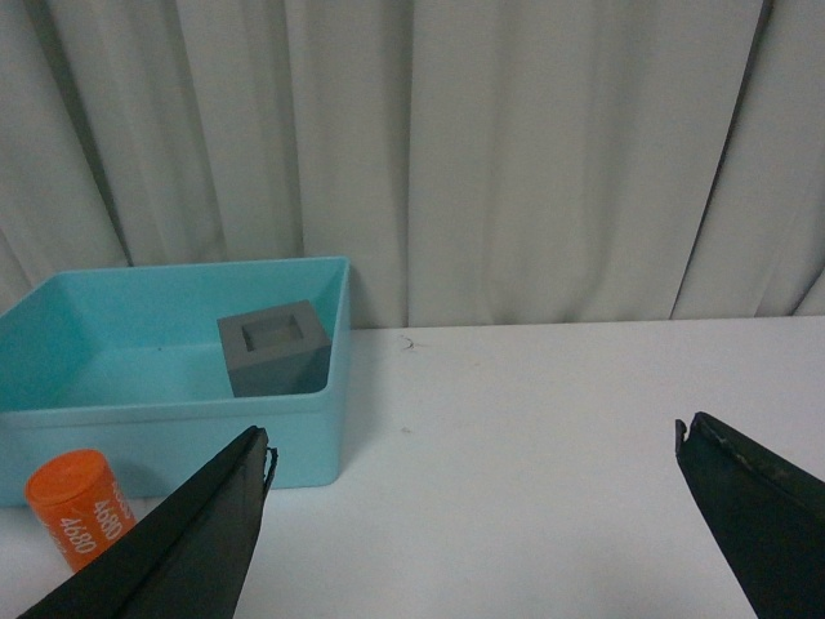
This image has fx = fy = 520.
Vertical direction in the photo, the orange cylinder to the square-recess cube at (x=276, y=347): up.
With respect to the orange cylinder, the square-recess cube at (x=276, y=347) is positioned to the right in the frame.
